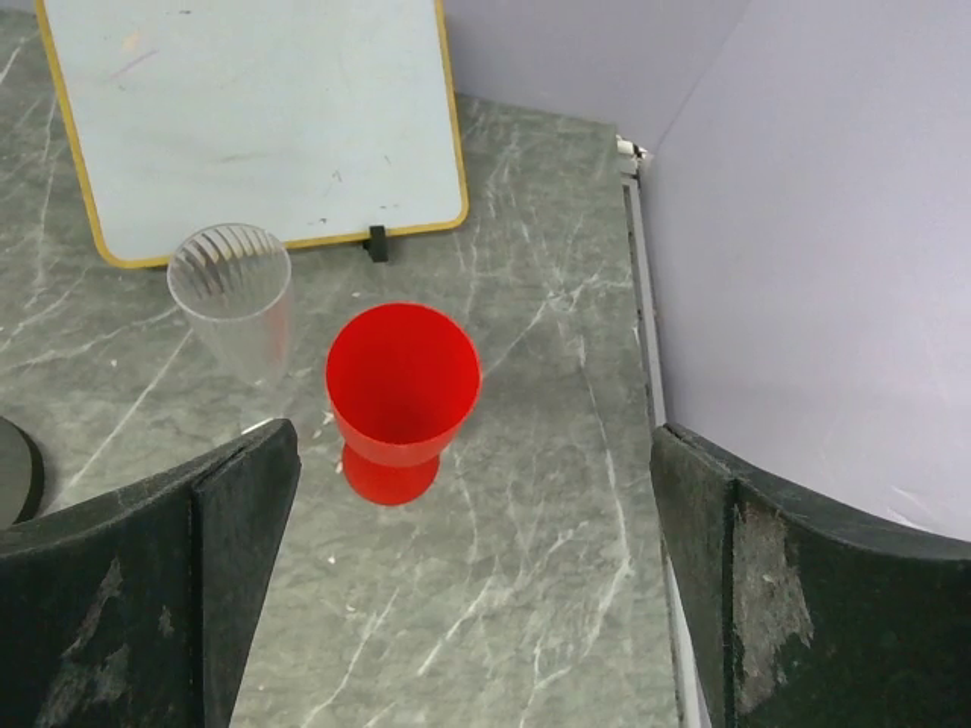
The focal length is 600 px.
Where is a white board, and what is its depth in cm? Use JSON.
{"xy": [292, 117], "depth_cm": 48.3}
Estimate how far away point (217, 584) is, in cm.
10.7
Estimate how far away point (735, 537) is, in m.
0.095
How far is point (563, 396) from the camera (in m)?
0.523
